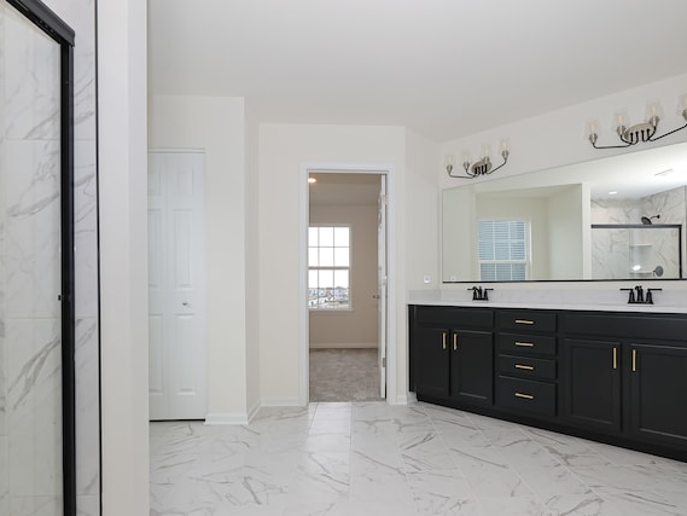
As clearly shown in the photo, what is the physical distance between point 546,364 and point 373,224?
441 centimetres

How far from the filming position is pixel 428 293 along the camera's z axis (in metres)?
4.06

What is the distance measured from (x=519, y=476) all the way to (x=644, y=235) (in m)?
1.94

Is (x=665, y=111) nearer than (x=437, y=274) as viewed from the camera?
Yes

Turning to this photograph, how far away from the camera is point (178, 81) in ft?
9.79

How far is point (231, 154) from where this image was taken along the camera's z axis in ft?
10.8

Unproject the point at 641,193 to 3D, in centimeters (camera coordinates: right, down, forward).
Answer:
(214, -46, 318)

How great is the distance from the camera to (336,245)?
7.28m

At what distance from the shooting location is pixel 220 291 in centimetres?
326

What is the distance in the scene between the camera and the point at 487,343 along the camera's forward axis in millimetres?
3470

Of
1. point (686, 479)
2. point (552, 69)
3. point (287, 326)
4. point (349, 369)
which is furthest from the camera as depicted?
point (349, 369)

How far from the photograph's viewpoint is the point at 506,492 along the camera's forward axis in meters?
2.24

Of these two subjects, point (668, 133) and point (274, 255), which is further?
point (274, 255)

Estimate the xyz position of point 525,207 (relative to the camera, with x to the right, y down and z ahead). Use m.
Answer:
(1.58, -0.44, 3.82)

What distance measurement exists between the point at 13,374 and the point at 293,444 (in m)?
2.07

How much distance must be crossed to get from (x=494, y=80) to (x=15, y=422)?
318cm

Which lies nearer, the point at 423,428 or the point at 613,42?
the point at 613,42

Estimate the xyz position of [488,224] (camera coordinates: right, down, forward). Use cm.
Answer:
(132, -31, 400)

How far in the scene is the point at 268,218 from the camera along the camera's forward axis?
3.78 metres

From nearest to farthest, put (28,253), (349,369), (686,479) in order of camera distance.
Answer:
(28,253)
(686,479)
(349,369)

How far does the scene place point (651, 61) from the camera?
279 centimetres

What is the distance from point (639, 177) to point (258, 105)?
9.40 ft

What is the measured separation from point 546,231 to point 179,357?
3.14 metres
